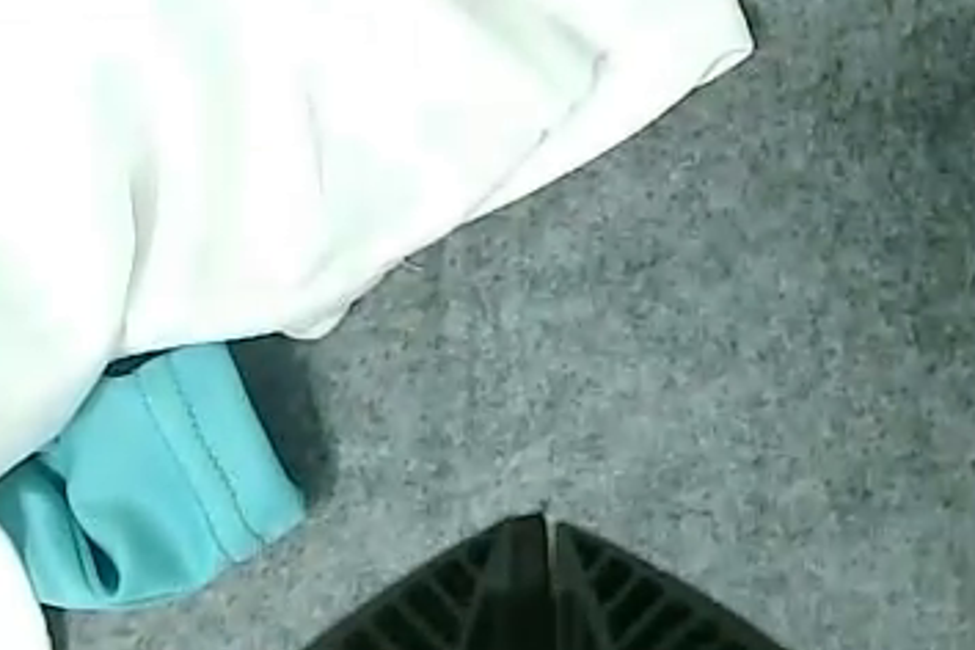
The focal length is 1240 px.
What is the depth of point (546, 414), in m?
0.254
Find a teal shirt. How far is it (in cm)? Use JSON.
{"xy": [144, 513], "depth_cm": 24.5}
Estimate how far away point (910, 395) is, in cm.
24.7
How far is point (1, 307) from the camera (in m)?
0.223
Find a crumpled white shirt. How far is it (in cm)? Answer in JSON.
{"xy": [133, 147], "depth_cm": 22.6}
